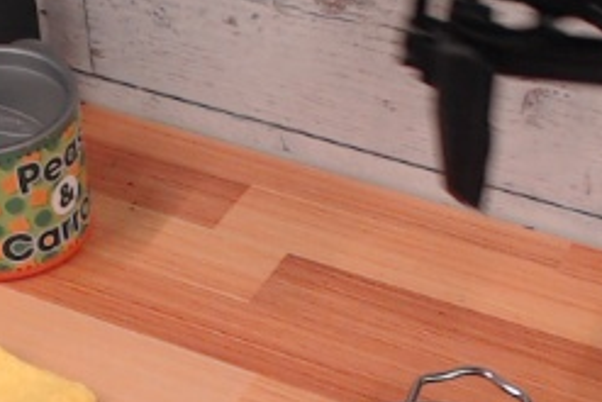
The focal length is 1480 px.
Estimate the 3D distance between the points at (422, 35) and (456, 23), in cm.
1.0
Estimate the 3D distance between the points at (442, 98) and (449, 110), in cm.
0.4
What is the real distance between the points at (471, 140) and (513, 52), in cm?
2.6
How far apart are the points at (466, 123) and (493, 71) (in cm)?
1.6
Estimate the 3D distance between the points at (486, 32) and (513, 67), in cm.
1.2
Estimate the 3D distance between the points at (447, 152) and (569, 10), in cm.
5.4
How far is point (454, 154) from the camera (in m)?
0.41
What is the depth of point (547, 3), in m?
0.38
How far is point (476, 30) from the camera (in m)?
0.39
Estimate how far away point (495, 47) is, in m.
0.40
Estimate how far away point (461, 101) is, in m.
0.40
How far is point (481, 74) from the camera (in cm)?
39.4
